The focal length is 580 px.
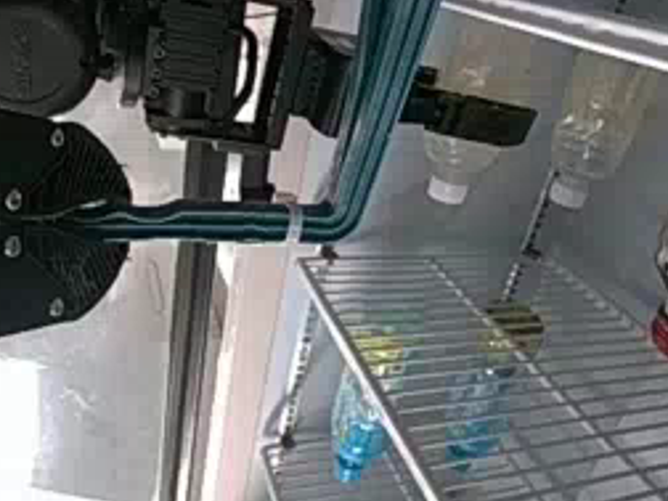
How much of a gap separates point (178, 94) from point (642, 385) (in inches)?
21.69

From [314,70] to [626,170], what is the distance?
43.0 cm

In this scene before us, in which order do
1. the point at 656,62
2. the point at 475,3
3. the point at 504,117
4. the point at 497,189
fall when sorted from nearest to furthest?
1. the point at 656,62
2. the point at 475,3
3. the point at 504,117
4. the point at 497,189

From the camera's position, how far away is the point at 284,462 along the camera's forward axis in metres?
0.762

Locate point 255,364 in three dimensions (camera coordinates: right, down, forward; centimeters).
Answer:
(-9.2, 13.3, 67.5)

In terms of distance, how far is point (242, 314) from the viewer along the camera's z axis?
633 millimetres

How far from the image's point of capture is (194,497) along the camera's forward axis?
76.6cm

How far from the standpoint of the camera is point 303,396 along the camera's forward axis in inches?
28.57

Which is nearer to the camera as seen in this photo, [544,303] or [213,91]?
[213,91]

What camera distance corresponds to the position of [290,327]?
0.669 m

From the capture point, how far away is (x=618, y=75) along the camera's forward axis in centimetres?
45.1

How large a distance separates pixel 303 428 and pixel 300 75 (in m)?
0.514

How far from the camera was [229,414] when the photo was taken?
70.0 centimetres

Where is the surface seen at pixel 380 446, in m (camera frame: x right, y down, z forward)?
(0.045, 0.195, 0.584)

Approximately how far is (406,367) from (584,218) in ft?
0.932

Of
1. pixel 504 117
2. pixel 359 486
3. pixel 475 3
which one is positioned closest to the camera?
pixel 475 3

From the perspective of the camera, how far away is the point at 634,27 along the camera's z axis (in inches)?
9.14

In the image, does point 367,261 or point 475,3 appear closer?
point 475,3

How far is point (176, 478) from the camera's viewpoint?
0.740 meters

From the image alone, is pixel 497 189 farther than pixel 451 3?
Yes

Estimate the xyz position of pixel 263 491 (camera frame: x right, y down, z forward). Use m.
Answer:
(-0.096, 0.327, 0.790)

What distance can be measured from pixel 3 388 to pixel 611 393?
722mm

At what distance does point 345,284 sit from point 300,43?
347 mm
